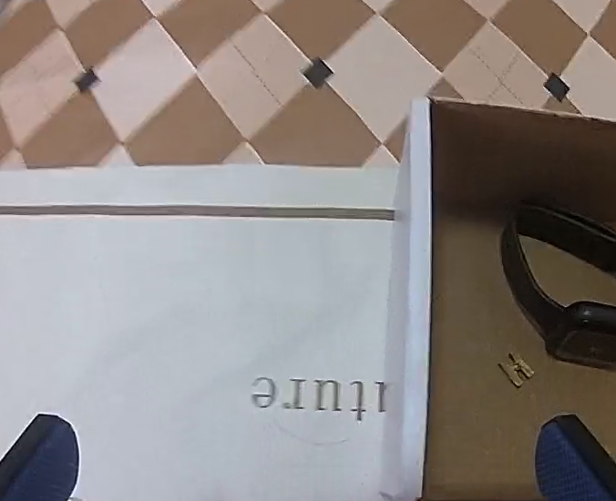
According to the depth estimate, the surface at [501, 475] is nineteen centimetres from the camera.
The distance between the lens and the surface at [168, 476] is twenty centimetres.
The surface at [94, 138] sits twenty-six centimetres from the camera.
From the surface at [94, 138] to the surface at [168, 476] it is sixteen centimetres.
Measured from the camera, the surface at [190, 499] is nineteen centimetres away.
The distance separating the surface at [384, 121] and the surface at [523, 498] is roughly seventeen centimetres.
